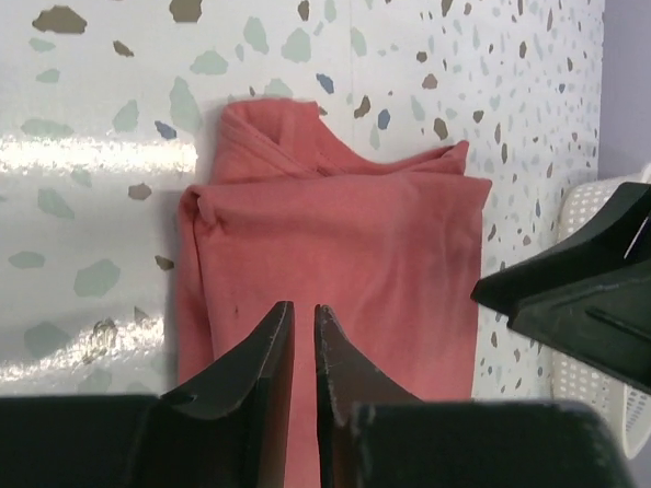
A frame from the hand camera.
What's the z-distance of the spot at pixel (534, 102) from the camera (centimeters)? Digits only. 46
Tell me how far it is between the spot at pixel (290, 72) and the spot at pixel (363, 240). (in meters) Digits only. 0.11
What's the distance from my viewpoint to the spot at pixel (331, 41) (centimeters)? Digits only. 26
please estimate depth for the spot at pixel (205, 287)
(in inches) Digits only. 8
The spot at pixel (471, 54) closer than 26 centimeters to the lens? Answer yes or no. no
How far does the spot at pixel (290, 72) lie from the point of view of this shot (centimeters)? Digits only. 25
